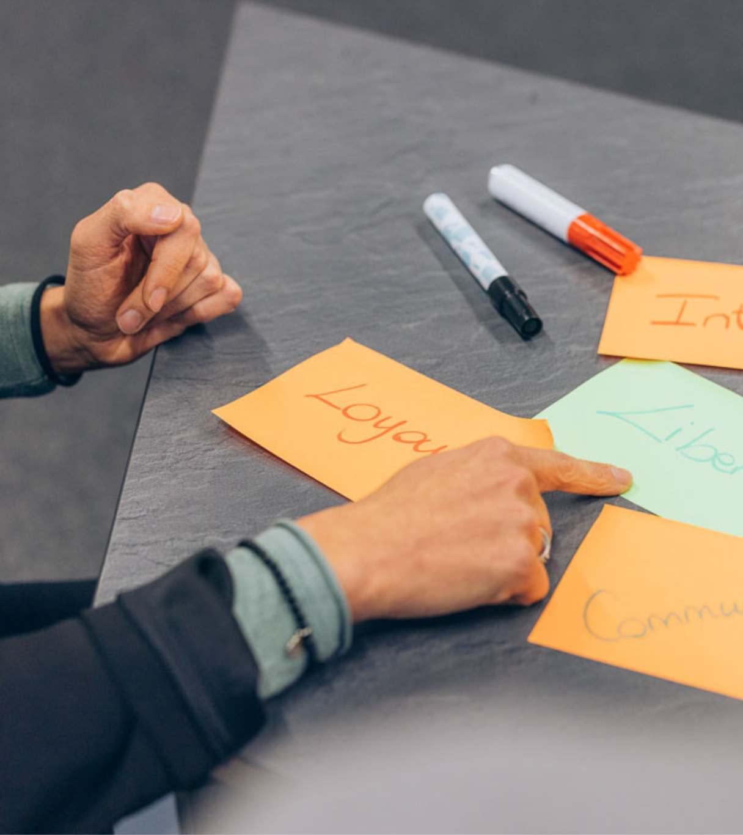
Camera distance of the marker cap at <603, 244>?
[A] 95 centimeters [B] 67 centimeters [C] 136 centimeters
[A]
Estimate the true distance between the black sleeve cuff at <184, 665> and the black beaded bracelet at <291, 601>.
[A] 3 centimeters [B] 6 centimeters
[B]
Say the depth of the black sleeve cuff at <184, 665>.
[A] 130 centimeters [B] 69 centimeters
[B]
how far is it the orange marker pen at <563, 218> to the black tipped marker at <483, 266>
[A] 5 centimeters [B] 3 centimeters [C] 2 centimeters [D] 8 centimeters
[D]
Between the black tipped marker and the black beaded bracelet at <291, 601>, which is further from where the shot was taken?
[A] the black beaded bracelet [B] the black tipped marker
[B]
